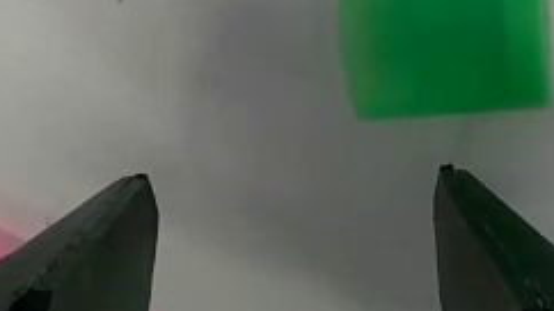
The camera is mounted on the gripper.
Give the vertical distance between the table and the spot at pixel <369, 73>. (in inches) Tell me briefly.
Its height is 0.0 inches.
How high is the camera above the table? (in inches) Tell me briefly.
The camera is at 5.7 inches.
